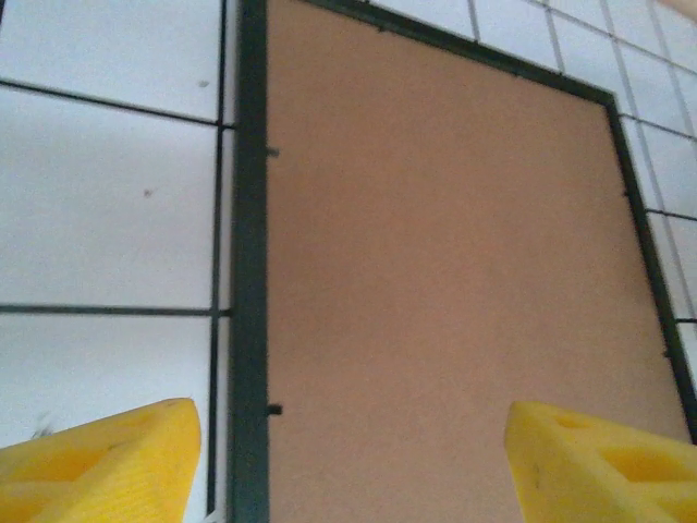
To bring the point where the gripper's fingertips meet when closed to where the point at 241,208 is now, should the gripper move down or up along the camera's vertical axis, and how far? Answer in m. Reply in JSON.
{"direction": "up", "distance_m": 0.062}

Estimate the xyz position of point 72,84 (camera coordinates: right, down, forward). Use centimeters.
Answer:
(-12.9, -8.4, 20.0)

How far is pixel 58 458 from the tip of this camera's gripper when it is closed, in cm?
5.4

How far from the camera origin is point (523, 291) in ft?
0.940

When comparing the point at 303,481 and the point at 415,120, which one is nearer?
the point at 303,481

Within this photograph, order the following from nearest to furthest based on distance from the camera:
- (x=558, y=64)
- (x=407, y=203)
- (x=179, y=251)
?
1. (x=179, y=251)
2. (x=407, y=203)
3. (x=558, y=64)

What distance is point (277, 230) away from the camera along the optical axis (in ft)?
0.732

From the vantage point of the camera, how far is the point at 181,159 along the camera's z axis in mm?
212

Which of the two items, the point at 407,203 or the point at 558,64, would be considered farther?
the point at 558,64

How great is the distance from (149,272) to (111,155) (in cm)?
5.9

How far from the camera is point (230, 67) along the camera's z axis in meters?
0.239

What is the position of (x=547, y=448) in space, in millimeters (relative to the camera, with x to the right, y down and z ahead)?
(36, 33, 77)

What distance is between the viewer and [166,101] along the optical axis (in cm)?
21.8

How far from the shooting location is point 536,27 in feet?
1.275

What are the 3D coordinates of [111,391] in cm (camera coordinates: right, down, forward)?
(-9.5, 5.1, 17.2)

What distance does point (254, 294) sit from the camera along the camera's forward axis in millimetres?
205

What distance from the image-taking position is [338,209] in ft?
0.795

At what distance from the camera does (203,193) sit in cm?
21.2

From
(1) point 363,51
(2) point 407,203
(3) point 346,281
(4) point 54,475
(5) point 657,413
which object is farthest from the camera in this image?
(5) point 657,413

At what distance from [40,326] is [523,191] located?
0.987ft

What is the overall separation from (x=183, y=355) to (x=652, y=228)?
0.399 m

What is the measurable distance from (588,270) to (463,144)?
0.445ft

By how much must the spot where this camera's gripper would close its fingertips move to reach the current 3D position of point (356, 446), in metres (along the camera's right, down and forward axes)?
(0.004, 0.054, 0.115)

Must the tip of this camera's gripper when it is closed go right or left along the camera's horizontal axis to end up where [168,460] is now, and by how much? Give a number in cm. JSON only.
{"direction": "left", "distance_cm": 3.4}

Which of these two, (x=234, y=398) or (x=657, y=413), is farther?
(x=657, y=413)

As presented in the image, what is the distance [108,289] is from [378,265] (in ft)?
0.441

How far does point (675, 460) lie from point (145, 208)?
0.204m
